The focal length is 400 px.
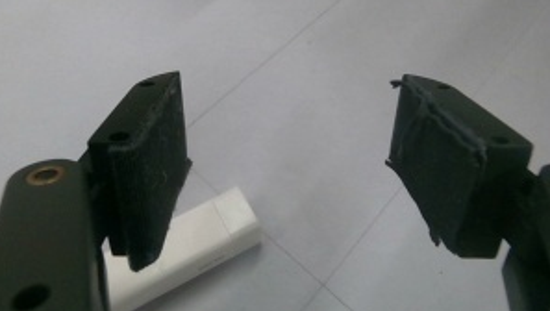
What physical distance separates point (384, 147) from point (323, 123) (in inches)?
1.19

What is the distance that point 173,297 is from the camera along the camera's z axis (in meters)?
0.154

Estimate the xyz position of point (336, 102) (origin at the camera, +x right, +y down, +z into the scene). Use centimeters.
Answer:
(3.0, -2.6, 19.8)

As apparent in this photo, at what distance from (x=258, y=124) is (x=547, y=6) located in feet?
0.596

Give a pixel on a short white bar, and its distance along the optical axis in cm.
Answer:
(189,245), 14.4 cm

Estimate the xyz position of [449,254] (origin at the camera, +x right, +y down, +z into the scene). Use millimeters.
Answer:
(69, 39, 162)

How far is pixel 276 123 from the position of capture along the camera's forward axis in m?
0.192

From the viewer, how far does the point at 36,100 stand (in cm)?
19.9

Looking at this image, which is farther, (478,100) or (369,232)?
(478,100)

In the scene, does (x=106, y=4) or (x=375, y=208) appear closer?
(x=375, y=208)

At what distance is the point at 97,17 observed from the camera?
22.8 centimetres

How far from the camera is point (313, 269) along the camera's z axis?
0.159 meters

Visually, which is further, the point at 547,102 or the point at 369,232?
the point at 547,102

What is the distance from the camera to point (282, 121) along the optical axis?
193mm

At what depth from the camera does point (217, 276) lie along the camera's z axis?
15.7cm

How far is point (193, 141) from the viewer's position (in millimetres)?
187

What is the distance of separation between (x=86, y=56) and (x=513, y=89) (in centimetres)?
22.3

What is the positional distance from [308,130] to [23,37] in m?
0.171
